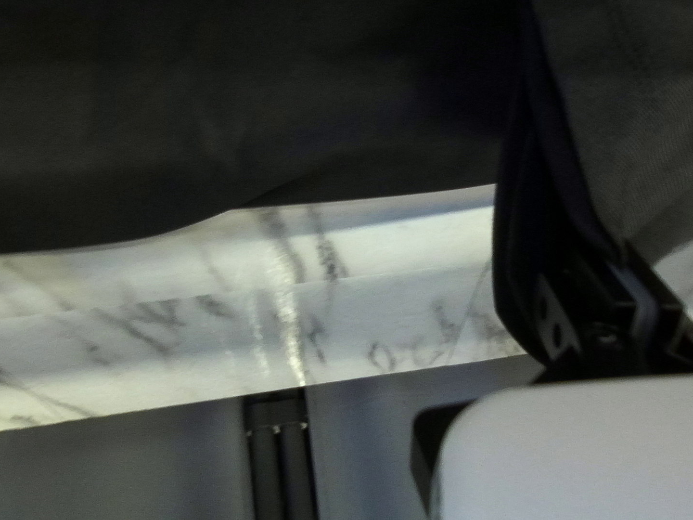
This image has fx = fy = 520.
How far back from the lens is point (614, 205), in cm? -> 12.6
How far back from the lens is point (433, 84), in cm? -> 19.6
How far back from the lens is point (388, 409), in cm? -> 44.4
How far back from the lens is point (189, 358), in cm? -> 36.4
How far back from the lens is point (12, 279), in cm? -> 26.7
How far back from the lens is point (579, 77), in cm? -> 12.9
